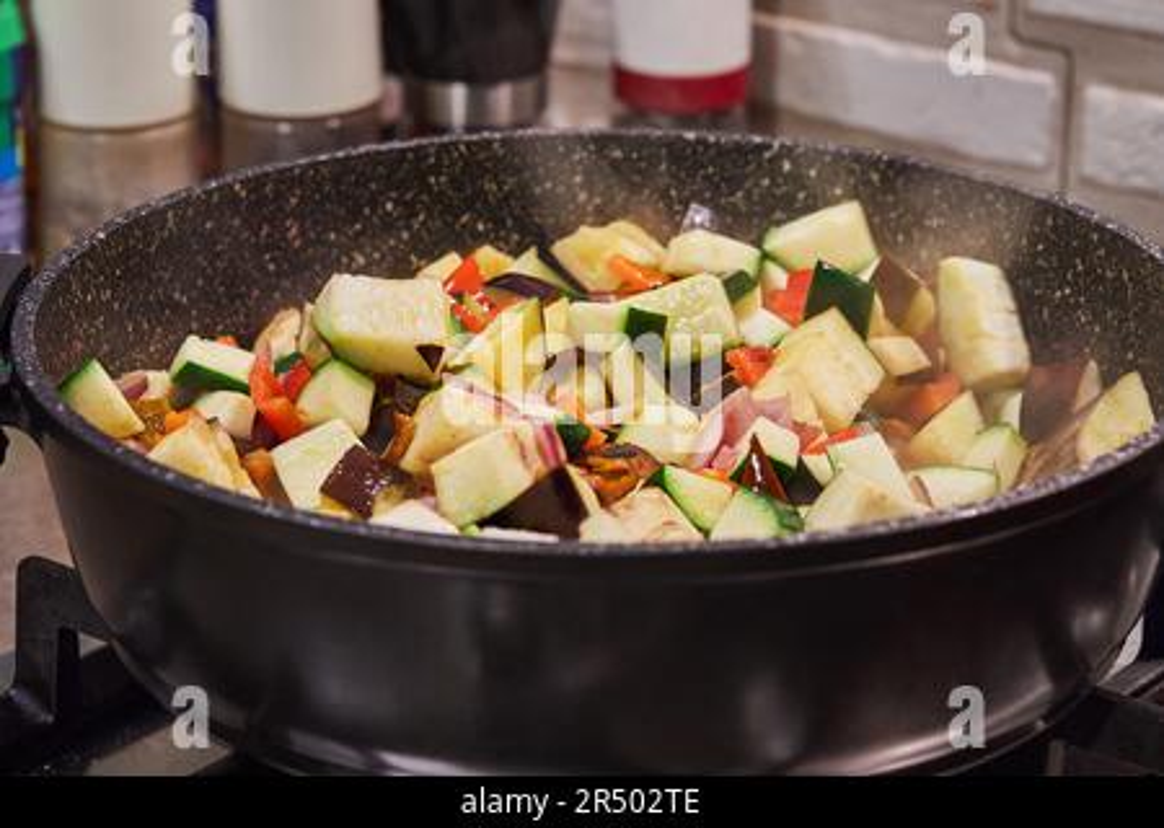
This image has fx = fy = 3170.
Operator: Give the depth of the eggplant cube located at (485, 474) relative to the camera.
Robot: Depth: 71.6 centimetres.
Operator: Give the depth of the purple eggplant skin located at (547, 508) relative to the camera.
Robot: Depth: 71.3 centimetres.
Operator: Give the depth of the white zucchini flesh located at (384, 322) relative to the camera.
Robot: Depth: 80.3 centimetres.
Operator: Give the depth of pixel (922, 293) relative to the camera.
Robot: Depth: 85.5 centimetres.
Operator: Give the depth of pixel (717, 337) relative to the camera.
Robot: Depth: 82.7 centimetres.
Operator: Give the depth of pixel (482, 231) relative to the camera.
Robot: Depth: 90.5 centimetres.
